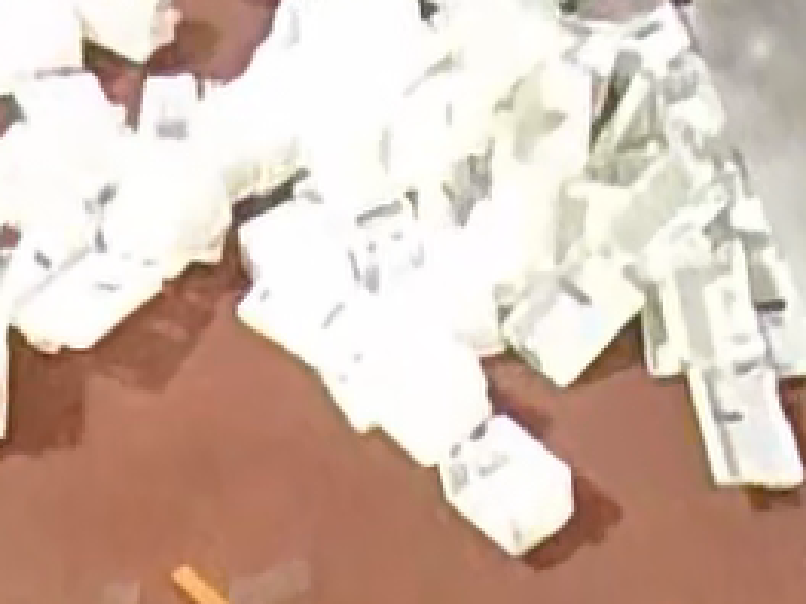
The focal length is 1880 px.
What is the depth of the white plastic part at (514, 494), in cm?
38.5
